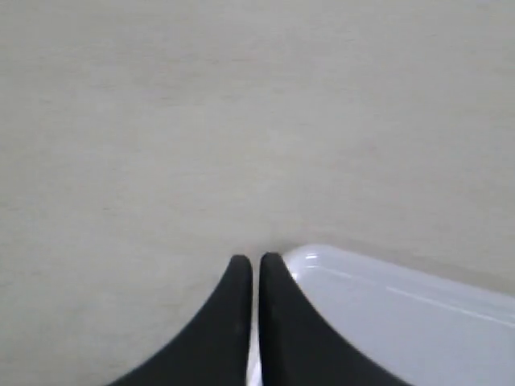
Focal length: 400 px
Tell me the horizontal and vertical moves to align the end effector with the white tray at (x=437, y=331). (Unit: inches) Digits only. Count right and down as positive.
[+4.7, +4.5]
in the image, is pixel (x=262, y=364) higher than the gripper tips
no
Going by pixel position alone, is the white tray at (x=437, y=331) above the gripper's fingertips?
no
